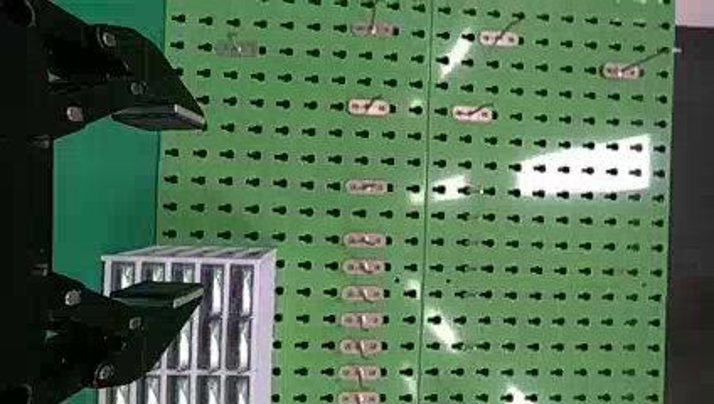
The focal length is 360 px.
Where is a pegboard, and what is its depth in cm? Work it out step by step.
Pixel: (519, 211)
Opposite edges: (160, 202), (667, 202)
Span in the image = 667 − 160 = 507 px
Real span ≈ 97.6 cm
Depth = focal length × real span / span in the image = 360 × 97.6 / 507 = 69.3 cm
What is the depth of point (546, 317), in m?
0.700
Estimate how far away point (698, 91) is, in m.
0.778
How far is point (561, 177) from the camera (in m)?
0.703
